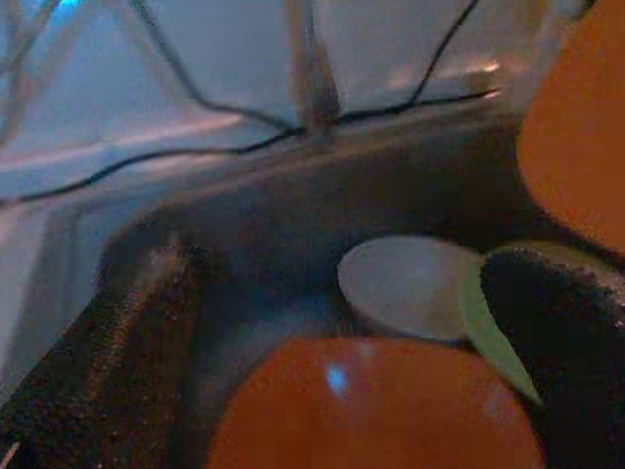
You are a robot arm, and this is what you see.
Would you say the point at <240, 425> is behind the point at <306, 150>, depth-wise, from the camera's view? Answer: Nope.
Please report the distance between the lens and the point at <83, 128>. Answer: 43.9 centimeters.
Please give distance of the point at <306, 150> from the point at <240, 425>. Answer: 26.4 centimeters.
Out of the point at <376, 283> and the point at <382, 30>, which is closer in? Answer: The point at <376, 283>.
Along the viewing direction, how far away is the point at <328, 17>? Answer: 50.7 centimeters.
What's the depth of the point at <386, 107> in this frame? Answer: 55.9 centimeters.
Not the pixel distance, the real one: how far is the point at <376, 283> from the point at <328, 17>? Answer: 29.7 centimeters.
